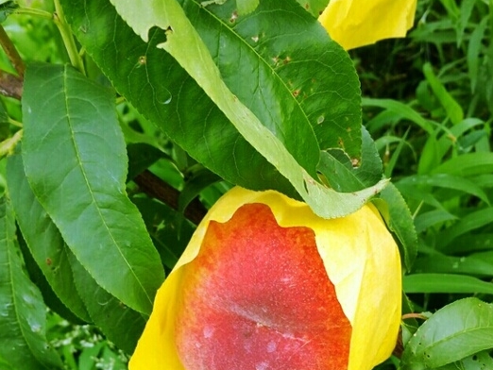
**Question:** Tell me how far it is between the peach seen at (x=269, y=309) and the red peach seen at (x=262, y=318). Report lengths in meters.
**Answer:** Roughly 0.005 meters.

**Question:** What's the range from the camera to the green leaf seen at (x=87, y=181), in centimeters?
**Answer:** 33.2 centimeters, roughly.

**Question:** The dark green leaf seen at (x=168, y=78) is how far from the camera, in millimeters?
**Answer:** Approximately 322 millimeters.

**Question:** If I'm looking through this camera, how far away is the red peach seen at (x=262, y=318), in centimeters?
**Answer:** Close to 35.0 centimeters.

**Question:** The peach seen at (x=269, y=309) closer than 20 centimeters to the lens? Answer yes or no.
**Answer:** No

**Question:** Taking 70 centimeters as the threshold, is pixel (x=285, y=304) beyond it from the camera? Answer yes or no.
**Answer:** No

